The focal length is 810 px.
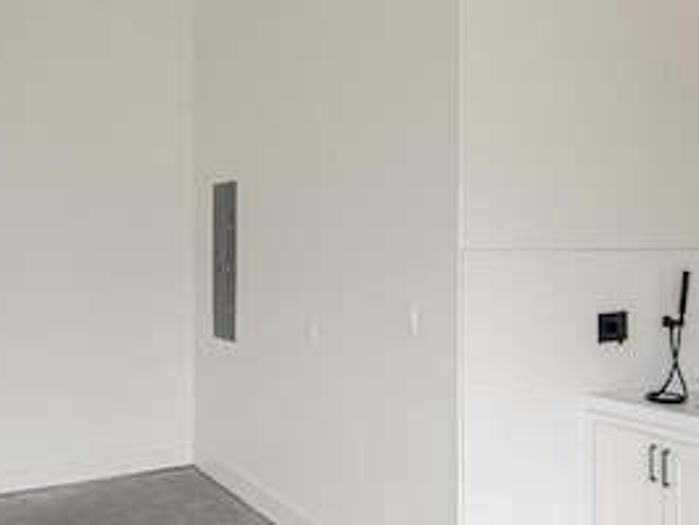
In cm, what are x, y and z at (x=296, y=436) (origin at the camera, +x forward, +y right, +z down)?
(396, -26, 84)

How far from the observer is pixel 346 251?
3512 mm

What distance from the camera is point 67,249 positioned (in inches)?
190

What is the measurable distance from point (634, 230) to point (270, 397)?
1.99 m

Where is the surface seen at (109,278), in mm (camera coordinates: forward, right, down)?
(4944, -1462, 93)

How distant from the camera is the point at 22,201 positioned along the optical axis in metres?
4.68

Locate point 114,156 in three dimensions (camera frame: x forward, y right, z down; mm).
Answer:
(4927, -1429, -645)

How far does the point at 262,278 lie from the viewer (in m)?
4.26

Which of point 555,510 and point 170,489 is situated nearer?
point 555,510

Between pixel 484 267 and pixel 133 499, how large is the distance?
2.70 meters

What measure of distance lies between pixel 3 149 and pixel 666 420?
374 cm

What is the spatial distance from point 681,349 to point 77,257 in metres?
3.35

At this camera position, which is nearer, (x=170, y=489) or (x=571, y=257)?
(x=571, y=257)

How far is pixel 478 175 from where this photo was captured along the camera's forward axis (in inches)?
113

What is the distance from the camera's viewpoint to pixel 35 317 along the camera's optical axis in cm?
475

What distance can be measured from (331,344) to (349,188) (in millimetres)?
706

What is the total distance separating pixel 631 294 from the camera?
3317 mm

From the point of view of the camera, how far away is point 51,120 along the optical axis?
4.74 m

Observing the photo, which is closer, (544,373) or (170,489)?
(544,373)

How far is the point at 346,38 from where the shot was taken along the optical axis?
3.46m

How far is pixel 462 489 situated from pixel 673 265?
4.50ft
